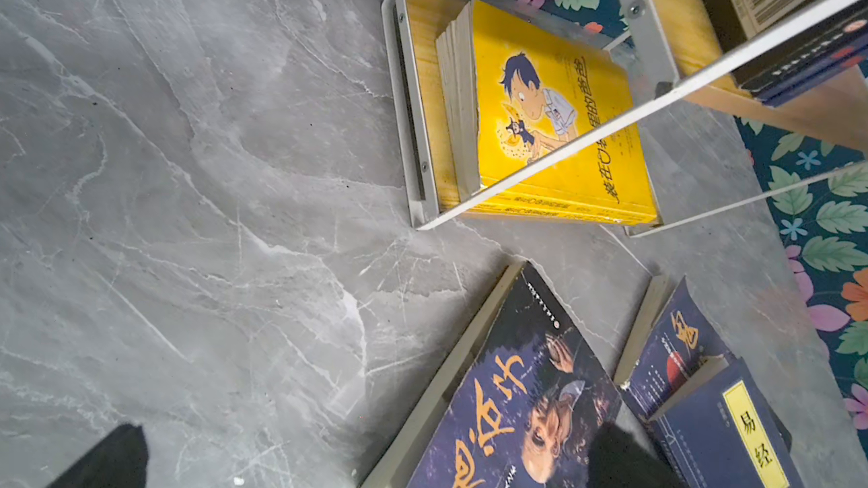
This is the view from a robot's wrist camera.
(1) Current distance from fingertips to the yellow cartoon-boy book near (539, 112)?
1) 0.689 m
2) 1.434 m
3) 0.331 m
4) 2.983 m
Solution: 3) 0.331 m
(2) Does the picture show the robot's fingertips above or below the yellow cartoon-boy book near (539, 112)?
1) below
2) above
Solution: 1) below
